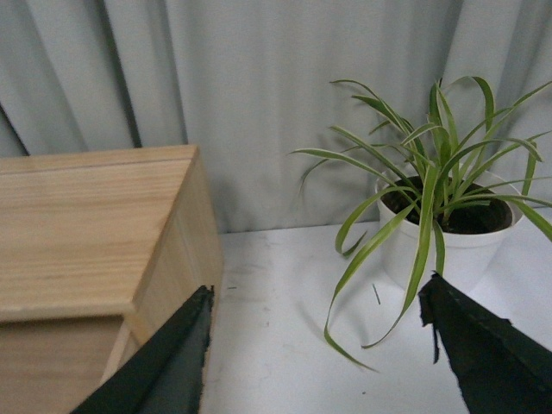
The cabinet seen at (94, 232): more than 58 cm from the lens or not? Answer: no
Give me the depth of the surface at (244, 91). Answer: ~45.2 cm
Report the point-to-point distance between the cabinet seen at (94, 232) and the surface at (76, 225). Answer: ~2.6 cm
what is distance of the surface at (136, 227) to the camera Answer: ~29.4 cm
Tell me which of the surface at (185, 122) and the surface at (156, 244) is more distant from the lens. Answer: the surface at (185, 122)
